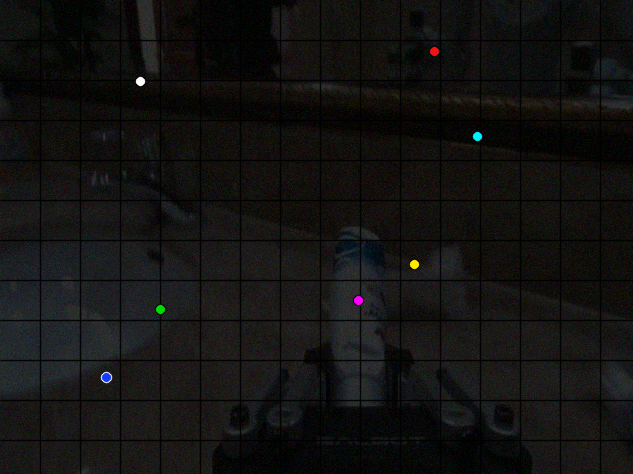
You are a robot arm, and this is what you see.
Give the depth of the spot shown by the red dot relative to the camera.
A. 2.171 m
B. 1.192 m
B. 1.192 m
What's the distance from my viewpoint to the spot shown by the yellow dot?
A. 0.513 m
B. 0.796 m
A. 0.513 m
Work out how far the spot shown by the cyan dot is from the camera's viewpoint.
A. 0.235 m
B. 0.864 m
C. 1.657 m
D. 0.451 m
D. 0.451 m
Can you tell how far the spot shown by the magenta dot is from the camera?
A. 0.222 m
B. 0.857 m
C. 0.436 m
A. 0.222 m
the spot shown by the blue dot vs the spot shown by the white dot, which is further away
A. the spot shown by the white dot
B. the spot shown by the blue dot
A. the spot shown by the white dot
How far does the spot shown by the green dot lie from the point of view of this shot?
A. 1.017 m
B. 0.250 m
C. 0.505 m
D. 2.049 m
C. 0.505 m
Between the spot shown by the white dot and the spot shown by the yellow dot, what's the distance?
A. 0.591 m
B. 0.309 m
A. 0.591 m
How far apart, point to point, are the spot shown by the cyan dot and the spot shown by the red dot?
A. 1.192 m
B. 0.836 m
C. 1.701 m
B. 0.836 m
